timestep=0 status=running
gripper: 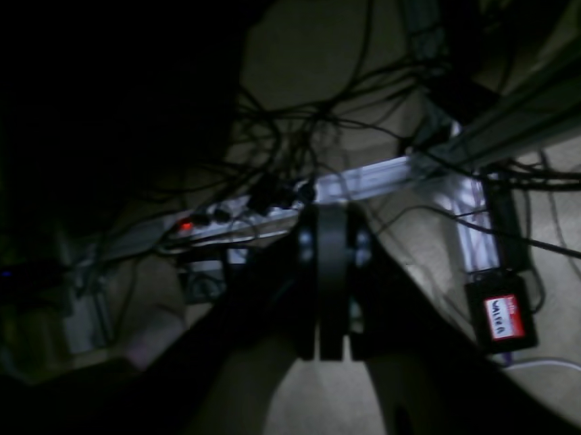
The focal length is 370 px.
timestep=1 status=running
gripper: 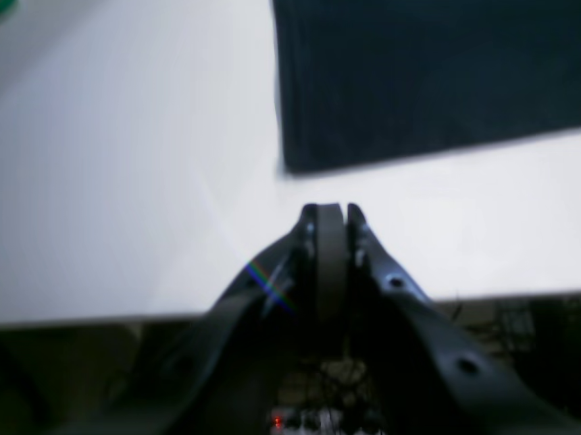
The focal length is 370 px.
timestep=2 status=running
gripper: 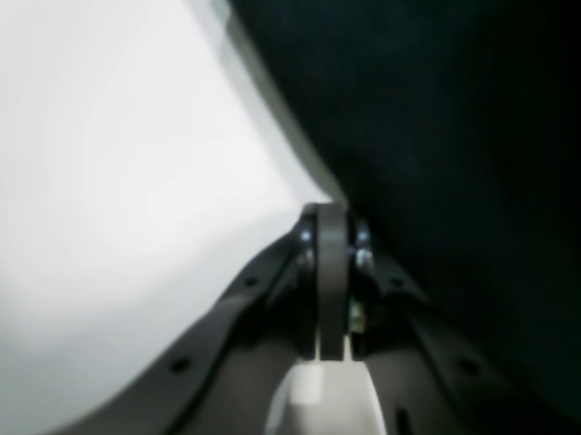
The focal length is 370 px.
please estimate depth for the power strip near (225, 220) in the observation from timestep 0 Measured from the camera, the power strip near (225, 220) in the observation from timestep 0 is 688 millimetres away.
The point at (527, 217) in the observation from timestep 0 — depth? The point at (527, 217) in the observation from timestep 0 appears at a camera distance of 702 millimetres.
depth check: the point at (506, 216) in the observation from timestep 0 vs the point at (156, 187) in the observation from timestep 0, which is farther Ranking the point at (506, 216) in the observation from timestep 0 and the point at (156, 187) in the observation from timestep 0 by depth, the farther comes out as the point at (156, 187) in the observation from timestep 0.
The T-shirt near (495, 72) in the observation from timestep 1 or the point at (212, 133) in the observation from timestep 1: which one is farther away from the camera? For the T-shirt near (495, 72) in the observation from timestep 1 versus the point at (212, 133) in the observation from timestep 1, the deeper object is the point at (212, 133) in the observation from timestep 1.
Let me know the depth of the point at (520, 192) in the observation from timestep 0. The point at (520, 192) in the observation from timestep 0 appears at a camera distance of 696 millimetres.
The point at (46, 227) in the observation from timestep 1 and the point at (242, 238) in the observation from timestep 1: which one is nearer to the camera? Looking at the point at (46, 227) in the observation from timestep 1 and the point at (242, 238) in the observation from timestep 1, the camera sits closer to the point at (242, 238) in the observation from timestep 1.
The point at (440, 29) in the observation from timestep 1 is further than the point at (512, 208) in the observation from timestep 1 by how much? The distance from the camera to the point at (440, 29) in the observation from timestep 1 exceeds that to the point at (512, 208) in the observation from timestep 1 by 64 millimetres.
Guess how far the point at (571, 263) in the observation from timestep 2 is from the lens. The distance from the camera to the point at (571, 263) in the observation from timestep 2 is 116 millimetres.
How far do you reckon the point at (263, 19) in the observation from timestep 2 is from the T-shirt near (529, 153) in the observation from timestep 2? Measured in 3D, the distance from the point at (263, 19) in the observation from timestep 2 to the T-shirt near (529, 153) in the observation from timestep 2 is 97 millimetres.
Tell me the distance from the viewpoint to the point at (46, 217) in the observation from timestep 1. Along the camera's viewing axis, the point at (46, 217) in the observation from timestep 1 is 292 millimetres out.
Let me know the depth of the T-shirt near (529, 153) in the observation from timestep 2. In camera coordinates, the T-shirt near (529, 153) in the observation from timestep 2 has a depth of 116 millimetres.
